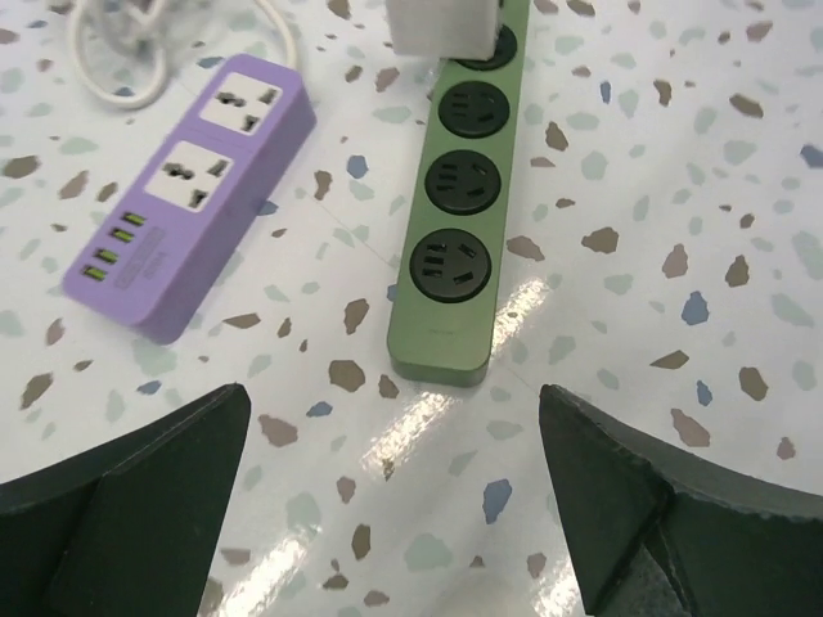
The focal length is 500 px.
[request] A hand sweeping in sideways from the left side of the frame would come level with which one first, the white plug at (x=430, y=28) or the purple power strip at (x=158, y=253)?
[reply] the purple power strip
[request] Scanning the image from right to left, is the white plug passed before the purple power strip at (x=158, y=253)?
[reply] yes
